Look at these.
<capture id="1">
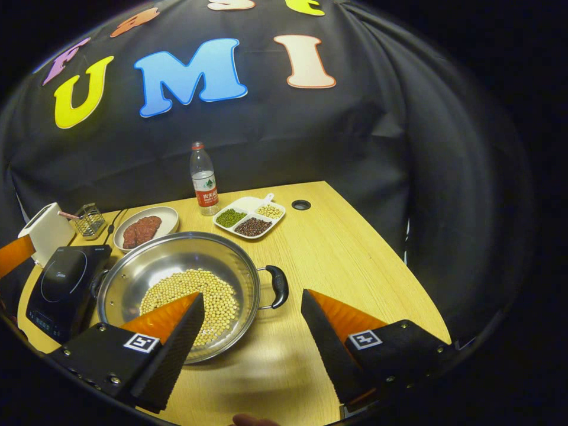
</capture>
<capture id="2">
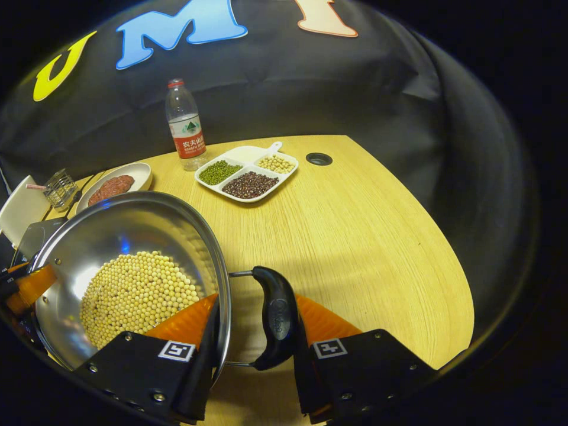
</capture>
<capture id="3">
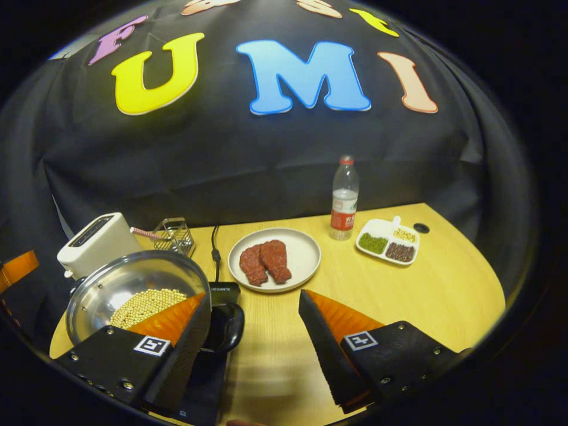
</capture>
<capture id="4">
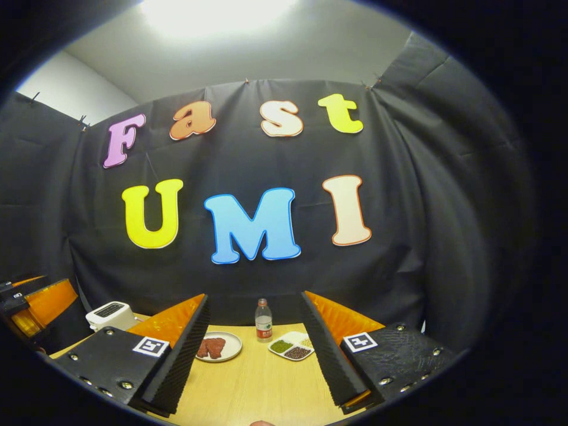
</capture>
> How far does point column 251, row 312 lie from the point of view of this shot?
71 cm
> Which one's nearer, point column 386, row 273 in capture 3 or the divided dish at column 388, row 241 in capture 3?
point column 386, row 273 in capture 3
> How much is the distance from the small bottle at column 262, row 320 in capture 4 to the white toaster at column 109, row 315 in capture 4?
58 cm
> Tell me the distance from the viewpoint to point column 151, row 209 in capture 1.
49 cm
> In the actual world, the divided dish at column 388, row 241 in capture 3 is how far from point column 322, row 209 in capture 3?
25 cm
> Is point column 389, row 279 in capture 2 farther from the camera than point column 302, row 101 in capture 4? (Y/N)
N
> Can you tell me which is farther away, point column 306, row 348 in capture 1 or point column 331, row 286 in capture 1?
point column 331, row 286 in capture 1
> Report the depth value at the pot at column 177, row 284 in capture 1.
28 cm
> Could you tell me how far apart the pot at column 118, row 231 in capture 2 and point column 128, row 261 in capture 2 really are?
5 cm
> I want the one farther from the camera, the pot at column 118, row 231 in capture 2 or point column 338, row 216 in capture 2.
point column 338, row 216 in capture 2
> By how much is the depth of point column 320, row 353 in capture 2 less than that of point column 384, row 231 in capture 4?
68 cm
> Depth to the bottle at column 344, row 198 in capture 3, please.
44 cm
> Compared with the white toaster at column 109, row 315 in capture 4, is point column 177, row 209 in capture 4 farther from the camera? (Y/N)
Y
